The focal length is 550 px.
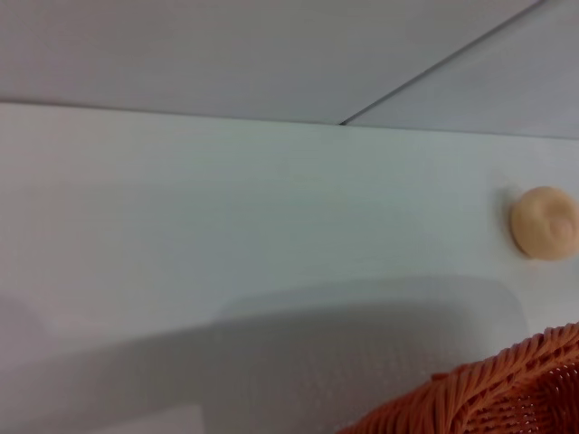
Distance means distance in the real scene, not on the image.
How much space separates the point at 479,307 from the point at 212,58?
10.86 inches

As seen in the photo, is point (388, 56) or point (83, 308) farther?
point (388, 56)

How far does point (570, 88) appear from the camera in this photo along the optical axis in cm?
41.8

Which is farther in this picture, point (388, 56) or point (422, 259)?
point (422, 259)

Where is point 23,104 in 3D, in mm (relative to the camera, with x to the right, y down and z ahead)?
(-116, -52, 249)

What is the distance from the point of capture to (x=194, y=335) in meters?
0.26

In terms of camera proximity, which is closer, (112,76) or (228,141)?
(112,76)

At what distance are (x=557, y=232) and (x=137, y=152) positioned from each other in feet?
1.12

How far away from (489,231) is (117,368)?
0.32m

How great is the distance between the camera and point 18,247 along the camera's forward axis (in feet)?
0.75

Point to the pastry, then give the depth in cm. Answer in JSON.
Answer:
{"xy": [543, 223], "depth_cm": 45.0}

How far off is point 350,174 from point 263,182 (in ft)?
0.25

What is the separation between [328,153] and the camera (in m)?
0.36

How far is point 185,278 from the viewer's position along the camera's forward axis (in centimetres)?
27.0

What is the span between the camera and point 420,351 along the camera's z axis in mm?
356

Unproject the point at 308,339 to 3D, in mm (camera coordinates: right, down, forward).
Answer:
(14, 66, 305)

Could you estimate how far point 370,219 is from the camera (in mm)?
367

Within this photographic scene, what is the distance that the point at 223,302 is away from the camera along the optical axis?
0.28 m
